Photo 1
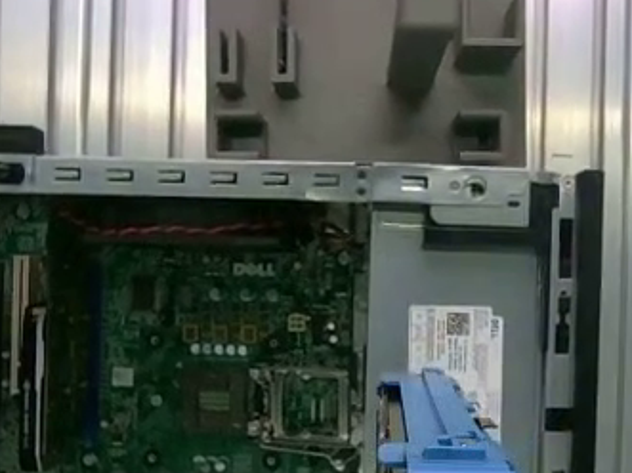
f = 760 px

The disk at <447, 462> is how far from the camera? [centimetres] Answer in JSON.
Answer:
{"value_cm": 13.2}
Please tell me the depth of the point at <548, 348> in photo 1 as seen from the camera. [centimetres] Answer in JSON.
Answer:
{"value_cm": 32.5}
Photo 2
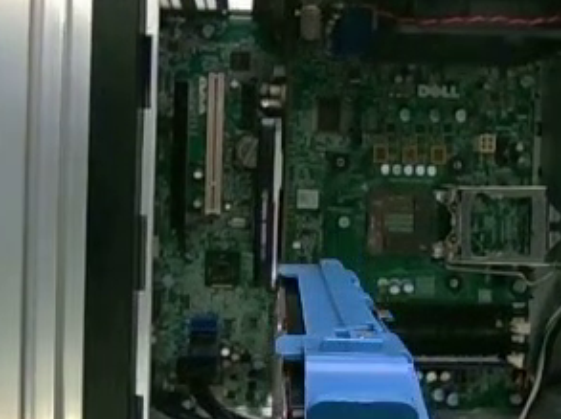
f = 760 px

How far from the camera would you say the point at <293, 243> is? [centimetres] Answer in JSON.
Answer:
{"value_cm": 46.9}
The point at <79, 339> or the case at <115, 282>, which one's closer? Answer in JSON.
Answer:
{"value": "case at <115, 282>"}
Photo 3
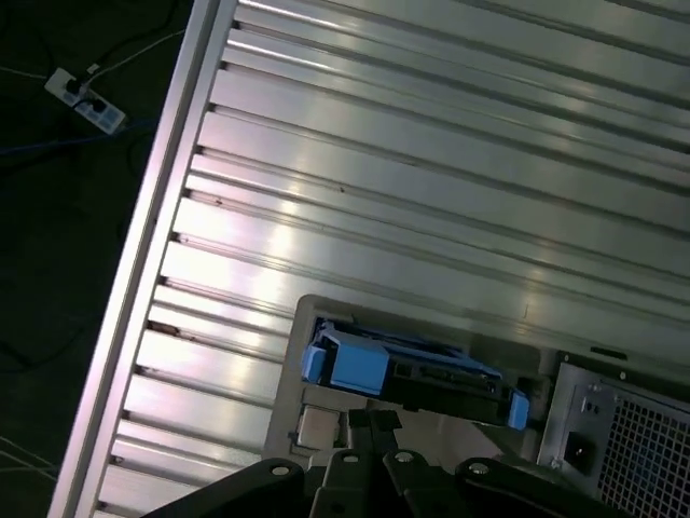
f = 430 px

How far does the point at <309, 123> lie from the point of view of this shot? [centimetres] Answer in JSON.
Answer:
{"value_cm": 38.2}
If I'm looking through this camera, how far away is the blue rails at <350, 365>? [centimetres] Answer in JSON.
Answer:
{"value_cm": 21.5}
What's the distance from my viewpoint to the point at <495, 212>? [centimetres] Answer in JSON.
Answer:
{"value_cm": 38.2}
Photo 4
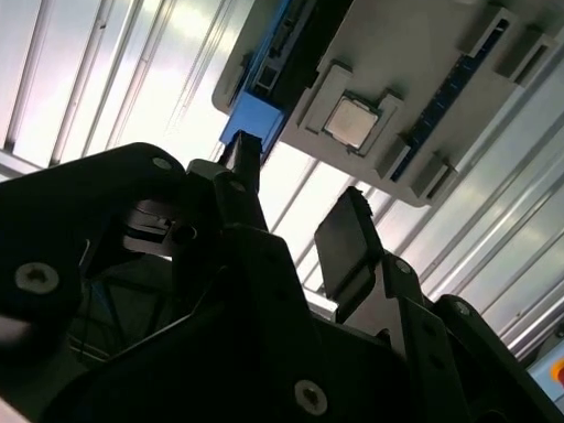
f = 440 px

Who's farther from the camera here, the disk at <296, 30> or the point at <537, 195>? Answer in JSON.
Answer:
{"value": "point at <537, 195>"}
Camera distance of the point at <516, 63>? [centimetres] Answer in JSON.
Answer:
{"value_cm": 31.6}
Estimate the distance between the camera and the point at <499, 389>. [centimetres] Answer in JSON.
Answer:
{"value_cm": 10.1}
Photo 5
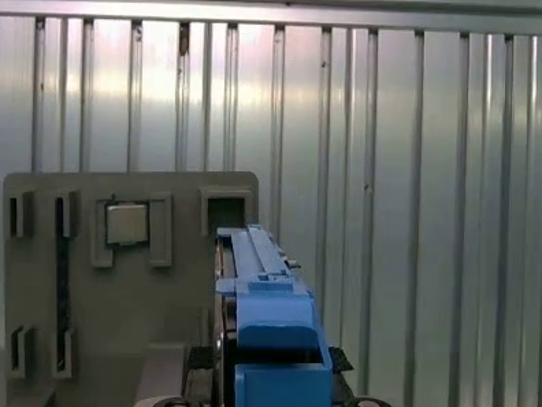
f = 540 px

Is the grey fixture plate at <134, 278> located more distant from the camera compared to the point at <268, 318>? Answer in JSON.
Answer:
{"value": true}
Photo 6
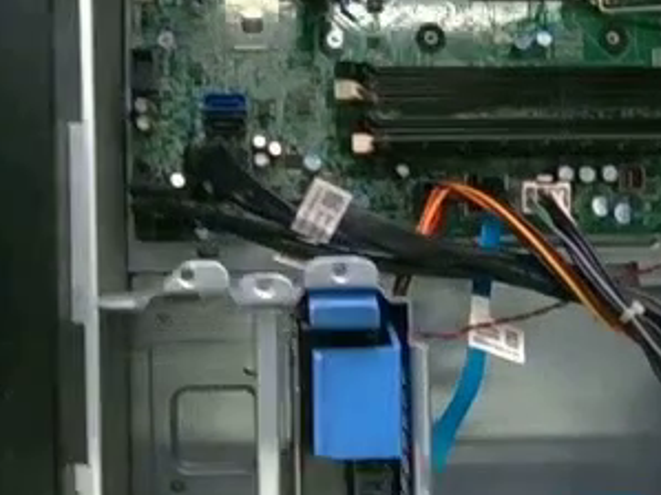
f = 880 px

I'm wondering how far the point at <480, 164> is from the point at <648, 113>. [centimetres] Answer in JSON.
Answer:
{"value_cm": 7.2}
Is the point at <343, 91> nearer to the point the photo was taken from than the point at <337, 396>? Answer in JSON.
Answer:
{"value": false}
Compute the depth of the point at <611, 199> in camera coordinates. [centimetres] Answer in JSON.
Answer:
{"value_cm": 35.2}
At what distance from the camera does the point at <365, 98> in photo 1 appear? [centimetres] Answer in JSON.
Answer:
{"value_cm": 49.8}
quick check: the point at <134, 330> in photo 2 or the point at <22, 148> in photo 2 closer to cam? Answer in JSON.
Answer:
{"value": "point at <134, 330> in photo 2"}
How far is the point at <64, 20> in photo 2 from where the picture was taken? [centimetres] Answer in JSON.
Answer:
{"value_cm": 48.1}
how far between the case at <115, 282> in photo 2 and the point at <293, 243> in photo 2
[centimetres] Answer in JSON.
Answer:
{"value_cm": 17.1}
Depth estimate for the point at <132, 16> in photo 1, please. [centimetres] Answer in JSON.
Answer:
{"value_cm": 51.9}
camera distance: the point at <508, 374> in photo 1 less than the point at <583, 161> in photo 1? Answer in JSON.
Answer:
{"value": true}
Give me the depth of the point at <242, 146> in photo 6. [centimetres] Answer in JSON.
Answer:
{"value_cm": 34.8}
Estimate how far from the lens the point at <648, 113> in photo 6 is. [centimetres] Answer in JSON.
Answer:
{"value_cm": 34.9}
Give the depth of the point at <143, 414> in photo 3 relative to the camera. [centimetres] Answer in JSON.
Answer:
{"value_cm": 36.9}
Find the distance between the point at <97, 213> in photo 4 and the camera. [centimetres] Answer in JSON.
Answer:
{"value_cm": 8.6}
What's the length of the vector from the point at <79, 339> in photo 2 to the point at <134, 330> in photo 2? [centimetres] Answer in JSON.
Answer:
{"value_cm": 18.7}
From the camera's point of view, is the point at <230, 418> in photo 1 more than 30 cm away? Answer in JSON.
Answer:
{"value": true}
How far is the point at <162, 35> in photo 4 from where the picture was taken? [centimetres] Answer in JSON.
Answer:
{"value_cm": 32.8}
